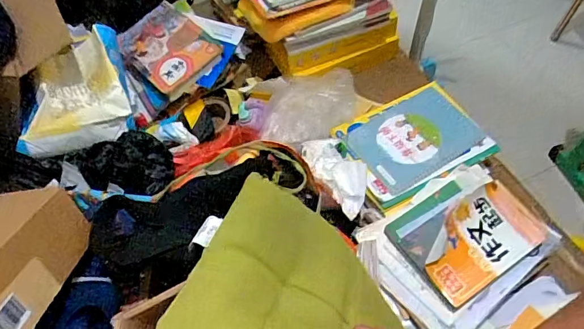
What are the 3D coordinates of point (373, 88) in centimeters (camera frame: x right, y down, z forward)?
(25.3, -23.6, 133.3)

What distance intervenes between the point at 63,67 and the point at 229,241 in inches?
30.31

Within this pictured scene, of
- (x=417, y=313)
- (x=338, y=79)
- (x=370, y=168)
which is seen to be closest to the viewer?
(x=417, y=313)

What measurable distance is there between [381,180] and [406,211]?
8.5 centimetres

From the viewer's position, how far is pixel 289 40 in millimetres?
1009

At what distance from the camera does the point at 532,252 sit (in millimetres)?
774

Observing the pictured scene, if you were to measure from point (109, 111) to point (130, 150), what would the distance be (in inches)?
3.88

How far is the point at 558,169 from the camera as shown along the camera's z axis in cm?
143.9

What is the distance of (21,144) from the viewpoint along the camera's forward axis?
2.796ft

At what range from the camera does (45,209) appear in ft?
1.740

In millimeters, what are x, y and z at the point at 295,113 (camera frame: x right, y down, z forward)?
(8, -112, 951)

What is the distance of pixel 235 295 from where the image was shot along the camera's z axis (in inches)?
17.31

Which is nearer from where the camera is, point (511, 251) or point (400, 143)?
point (511, 251)

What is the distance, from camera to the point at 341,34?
1073mm

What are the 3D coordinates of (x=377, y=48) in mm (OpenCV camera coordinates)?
(234, -316, 1176)

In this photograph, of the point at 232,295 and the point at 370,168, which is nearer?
the point at 232,295

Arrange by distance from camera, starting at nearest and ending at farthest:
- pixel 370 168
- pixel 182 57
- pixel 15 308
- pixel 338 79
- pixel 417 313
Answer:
pixel 15 308
pixel 417 313
pixel 370 168
pixel 338 79
pixel 182 57

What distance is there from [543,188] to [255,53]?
1053 mm

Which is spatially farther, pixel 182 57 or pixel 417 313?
pixel 182 57

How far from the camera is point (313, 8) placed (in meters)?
1.001

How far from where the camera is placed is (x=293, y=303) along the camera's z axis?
1.514 feet

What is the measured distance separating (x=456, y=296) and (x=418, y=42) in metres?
0.875

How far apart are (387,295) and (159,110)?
734mm
